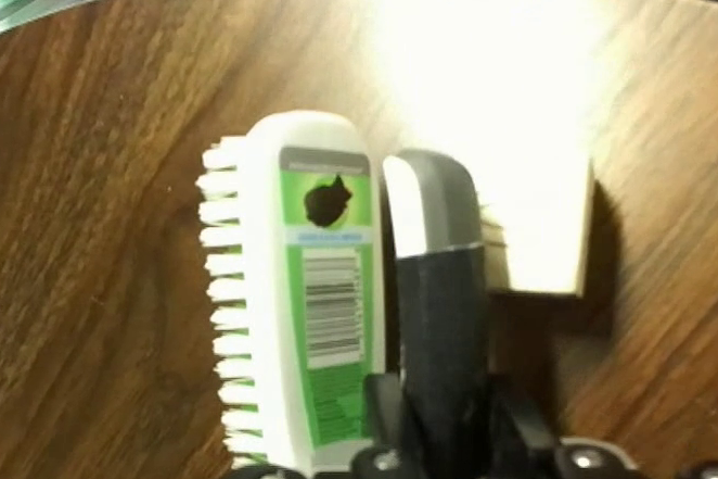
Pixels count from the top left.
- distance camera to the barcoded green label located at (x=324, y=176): 7 in
